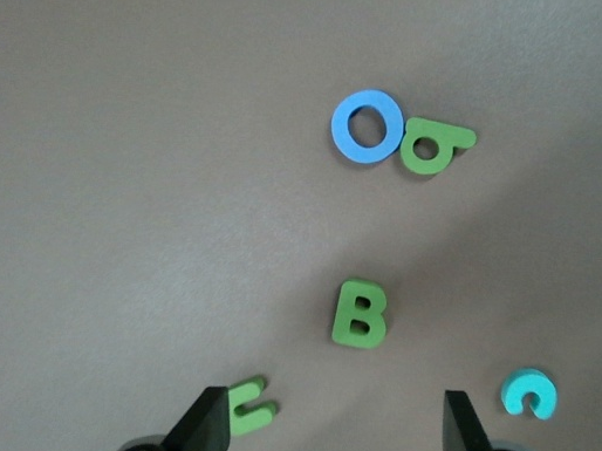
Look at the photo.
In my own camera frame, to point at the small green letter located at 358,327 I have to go up.
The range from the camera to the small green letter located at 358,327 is 22.4 cm.
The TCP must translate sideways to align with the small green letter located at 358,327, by 0.7 cm right.
